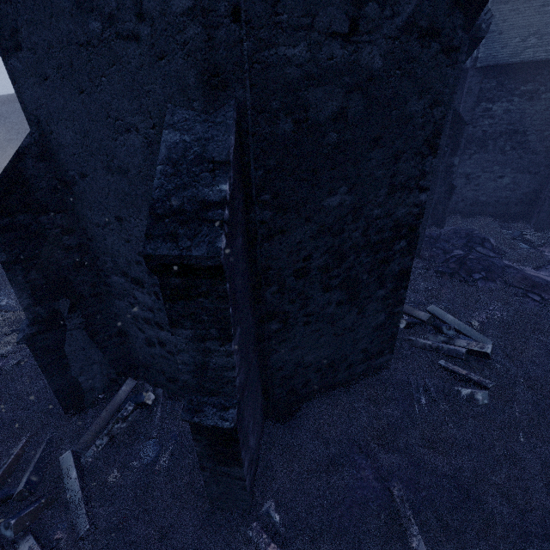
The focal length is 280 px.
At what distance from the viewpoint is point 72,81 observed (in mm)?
3068

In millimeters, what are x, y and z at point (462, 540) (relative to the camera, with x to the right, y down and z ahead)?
(2231, 3150, 3268)

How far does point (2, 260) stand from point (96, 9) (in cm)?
330

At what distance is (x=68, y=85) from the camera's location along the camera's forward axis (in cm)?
312

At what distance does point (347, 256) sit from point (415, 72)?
93.9 inches

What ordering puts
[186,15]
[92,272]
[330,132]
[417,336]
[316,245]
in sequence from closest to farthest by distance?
[186,15] < [330,132] < [316,245] < [92,272] < [417,336]

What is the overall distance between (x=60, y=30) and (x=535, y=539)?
794cm

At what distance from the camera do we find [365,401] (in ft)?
17.3

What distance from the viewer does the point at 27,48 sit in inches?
123

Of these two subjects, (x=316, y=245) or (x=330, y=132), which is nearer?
(x=330, y=132)

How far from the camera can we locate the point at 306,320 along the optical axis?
14.1 ft

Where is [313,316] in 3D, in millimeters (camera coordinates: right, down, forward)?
(602, 656, 4328)

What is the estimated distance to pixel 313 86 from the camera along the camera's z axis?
288 centimetres

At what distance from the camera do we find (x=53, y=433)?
4848mm

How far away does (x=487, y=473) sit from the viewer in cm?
417

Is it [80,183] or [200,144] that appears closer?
[200,144]

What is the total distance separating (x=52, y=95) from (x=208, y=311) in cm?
329

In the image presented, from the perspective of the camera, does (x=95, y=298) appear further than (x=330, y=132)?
Yes

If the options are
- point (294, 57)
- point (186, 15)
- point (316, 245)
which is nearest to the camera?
point (186, 15)

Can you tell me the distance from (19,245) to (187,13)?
367 centimetres

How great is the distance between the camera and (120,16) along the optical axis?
252 centimetres

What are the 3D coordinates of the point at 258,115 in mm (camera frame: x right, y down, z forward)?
(-169, -1604, 2768)

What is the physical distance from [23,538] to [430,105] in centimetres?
761
